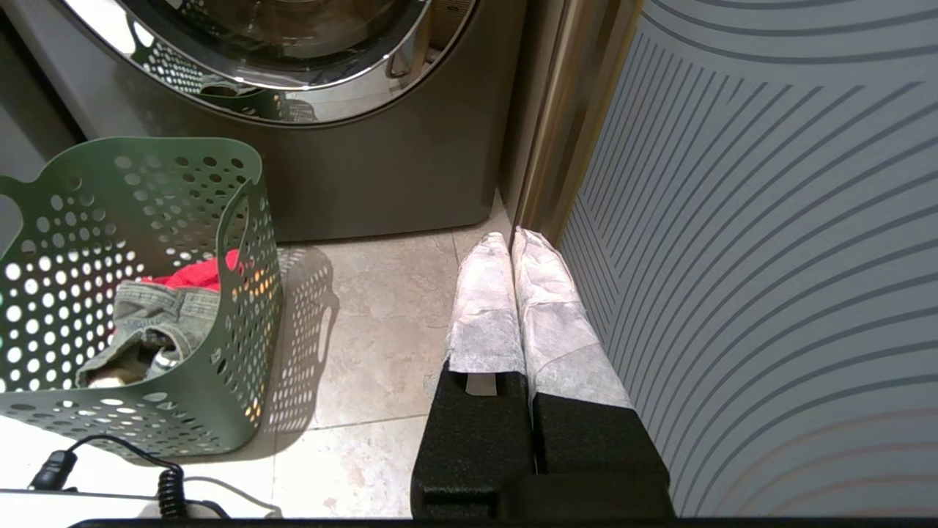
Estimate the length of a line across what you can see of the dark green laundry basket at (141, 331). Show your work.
True span ≈ 41.5 cm
Opposite edges: (141, 138), (141, 446)
Span in pixels = 446 - 138 = 308 px
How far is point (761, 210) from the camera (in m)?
0.25
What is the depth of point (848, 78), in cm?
19.8
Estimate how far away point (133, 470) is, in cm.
66.8
